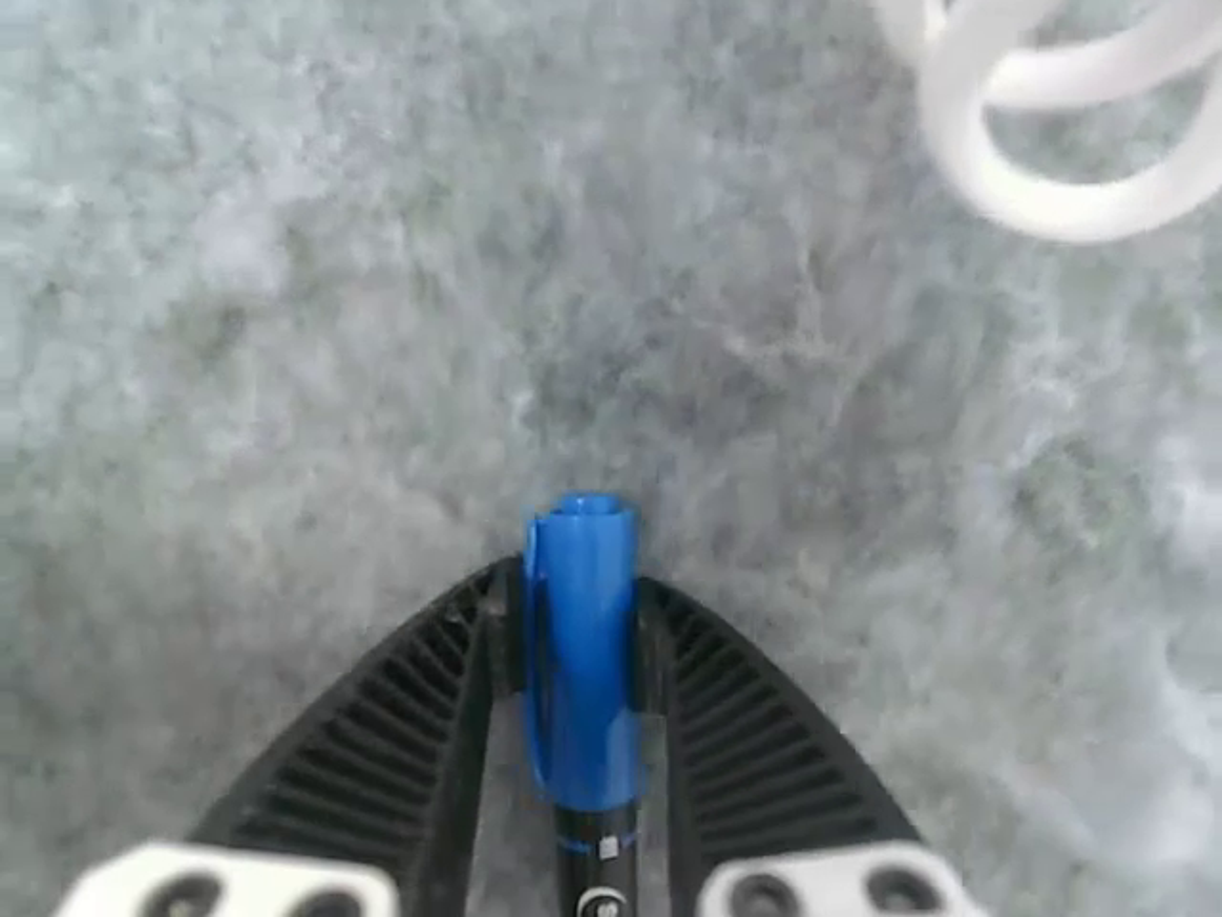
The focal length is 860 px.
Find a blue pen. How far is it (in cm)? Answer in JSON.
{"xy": [583, 730], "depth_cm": 11.6}
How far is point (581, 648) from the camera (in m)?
0.115
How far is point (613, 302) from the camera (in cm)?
12.4
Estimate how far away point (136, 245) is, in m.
0.118
